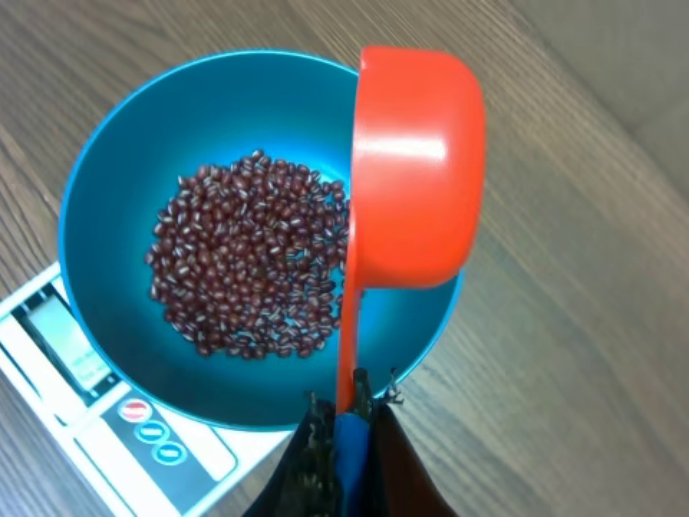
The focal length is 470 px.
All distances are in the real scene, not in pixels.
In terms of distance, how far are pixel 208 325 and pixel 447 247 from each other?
166 millimetres

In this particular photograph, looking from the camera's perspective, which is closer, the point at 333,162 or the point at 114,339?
the point at 114,339

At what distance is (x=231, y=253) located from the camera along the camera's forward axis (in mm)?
244

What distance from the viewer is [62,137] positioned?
0.980 feet

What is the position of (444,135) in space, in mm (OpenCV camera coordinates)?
(21, -26, 97)

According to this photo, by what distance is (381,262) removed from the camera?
0.338 ft

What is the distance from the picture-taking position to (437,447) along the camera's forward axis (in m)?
0.283

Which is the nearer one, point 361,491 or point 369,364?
point 361,491

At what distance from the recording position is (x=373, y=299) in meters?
0.254

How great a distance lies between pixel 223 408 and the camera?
0.615 ft

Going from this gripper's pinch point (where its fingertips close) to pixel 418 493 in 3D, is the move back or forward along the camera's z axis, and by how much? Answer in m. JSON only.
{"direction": "back", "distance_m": 0.036}

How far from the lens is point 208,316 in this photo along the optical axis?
0.777 feet

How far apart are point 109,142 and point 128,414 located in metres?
0.139

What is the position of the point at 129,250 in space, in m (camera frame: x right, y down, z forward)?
(-0.102, -0.004, 0.226)

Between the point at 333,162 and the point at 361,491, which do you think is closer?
the point at 361,491

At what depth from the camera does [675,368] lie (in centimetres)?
31.9

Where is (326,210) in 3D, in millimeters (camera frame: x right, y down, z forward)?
(-10, -27, 262)

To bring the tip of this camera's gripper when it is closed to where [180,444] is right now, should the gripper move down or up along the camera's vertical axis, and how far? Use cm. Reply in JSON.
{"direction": "down", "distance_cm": 6.2}

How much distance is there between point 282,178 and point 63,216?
11.1 centimetres

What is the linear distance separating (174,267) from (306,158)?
94 millimetres

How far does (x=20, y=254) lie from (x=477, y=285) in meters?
0.282

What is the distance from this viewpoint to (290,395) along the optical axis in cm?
21.9

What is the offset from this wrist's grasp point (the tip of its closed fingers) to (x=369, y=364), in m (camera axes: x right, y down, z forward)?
(0.008, 0.016, 0.128)

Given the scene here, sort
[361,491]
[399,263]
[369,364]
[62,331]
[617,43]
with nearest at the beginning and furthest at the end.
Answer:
[361,491], [399,263], [369,364], [62,331], [617,43]

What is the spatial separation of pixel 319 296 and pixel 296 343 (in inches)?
1.08

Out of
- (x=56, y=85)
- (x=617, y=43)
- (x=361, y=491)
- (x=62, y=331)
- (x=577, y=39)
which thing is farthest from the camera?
(x=577, y=39)

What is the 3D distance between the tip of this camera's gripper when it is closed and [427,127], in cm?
6.3
